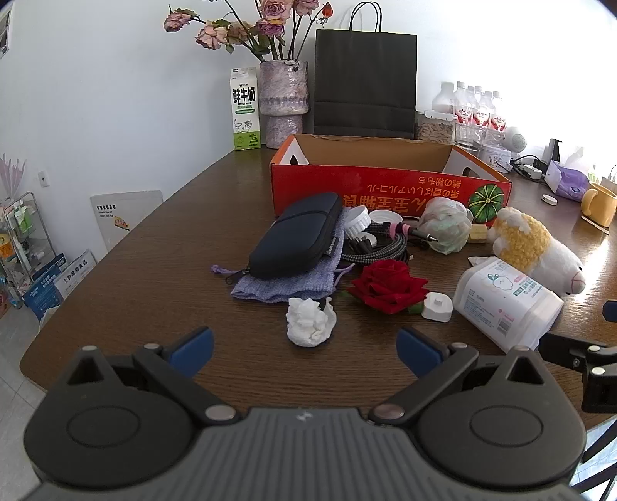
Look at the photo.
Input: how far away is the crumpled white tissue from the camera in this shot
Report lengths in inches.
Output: Close to 8 in.
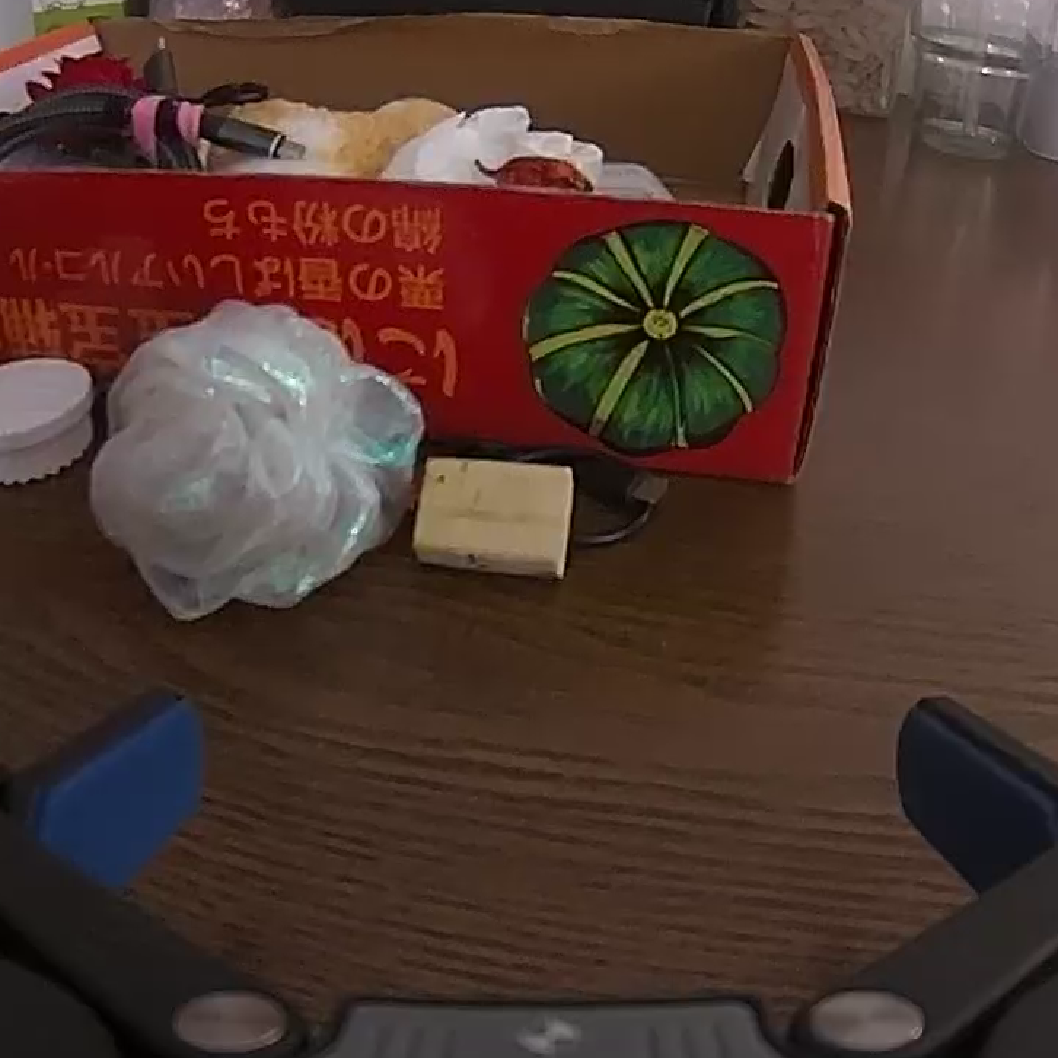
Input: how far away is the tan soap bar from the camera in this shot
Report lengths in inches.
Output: Close to 9 in.
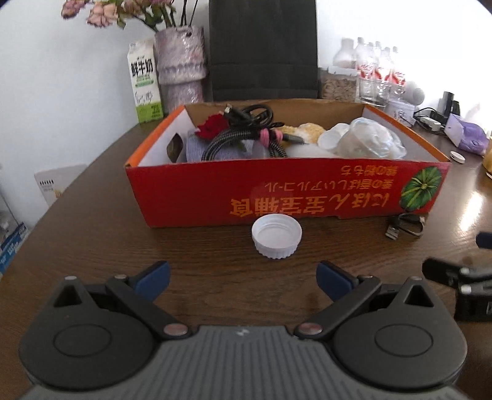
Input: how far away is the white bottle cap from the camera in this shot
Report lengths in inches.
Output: Close to 7 in.
